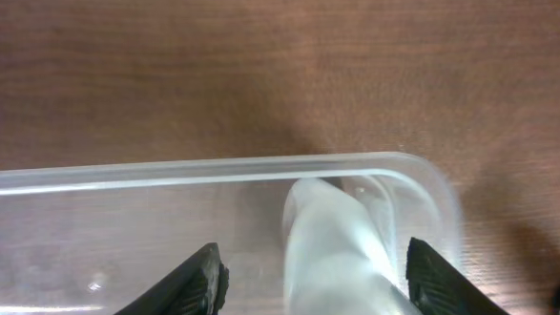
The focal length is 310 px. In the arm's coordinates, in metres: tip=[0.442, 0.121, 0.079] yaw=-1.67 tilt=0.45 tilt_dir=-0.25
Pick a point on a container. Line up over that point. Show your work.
Container: pixel (104, 224)
Spot straight below the gripper: (290, 209)
Offset right in the picture: about -0.109 m
Offset up in the picture: about -0.010 m
Picture right, in the arm's axes = (cos(yaw), sin(yaw)) = (cos(-1.67), sin(-1.67)) = (-0.099, -0.995)
Picture up, in the arm's axes = (-sin(yaw), cos(yaw)) = (0.995, -0.099)
Move = offset right * picture right + offset up * picture up = -0.109 * (-0.099, -0.995) + (-0.010) * (0.995, -0.099) = (0.001, 0.109) m
New position = tip + move = (0.442, 0.121) + (0.001, 0.109) = (0.443, 0.230) m
Length of the move = sqrt(0.001^2 + 0.109^2) = 0.109 m
Lined up before moving (within 0.02 m)? 0.109 >= 0.02, so no
